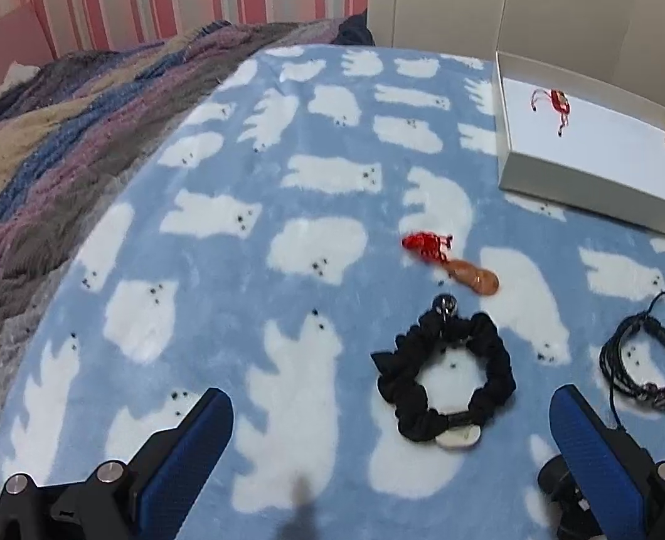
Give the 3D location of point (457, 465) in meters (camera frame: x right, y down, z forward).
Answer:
(0.054, 0.088, 0.152)

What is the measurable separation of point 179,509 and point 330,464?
0.095 metres

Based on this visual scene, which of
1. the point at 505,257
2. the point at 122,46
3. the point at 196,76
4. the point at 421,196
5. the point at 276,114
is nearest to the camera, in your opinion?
the point at 505,257

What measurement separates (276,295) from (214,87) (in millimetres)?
880

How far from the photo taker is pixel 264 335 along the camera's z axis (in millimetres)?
198

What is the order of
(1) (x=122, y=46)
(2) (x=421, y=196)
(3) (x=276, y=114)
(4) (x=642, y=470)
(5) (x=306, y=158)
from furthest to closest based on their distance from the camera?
(1) (x=122, y=46) → (3) (x=276, y=114) → (5) (x=306, y=158) → (2) (x=421, y=196) → (4) (x=642, y=470)

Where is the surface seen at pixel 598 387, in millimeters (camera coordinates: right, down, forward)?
(142, 64, 166)

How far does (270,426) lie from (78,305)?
0.509 feet

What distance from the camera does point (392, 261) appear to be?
0.741ft

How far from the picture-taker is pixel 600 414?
156mm

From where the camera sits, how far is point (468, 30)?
94.1 cm

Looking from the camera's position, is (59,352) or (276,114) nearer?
(59,352)

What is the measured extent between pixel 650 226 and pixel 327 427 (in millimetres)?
288

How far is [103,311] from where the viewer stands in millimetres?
213

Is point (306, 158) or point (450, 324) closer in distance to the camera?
point (450, 324)

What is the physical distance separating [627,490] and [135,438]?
0.655 ft

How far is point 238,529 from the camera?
138mm

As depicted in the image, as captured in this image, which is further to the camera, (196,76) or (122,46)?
(122,46)

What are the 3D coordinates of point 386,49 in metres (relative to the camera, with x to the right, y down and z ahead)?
(0.061, -0.289, 0.446)

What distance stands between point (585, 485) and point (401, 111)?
0.331 metres

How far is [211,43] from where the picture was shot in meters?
1.111

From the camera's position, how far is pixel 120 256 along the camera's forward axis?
9.43 inches

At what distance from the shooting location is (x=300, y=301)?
211 mm
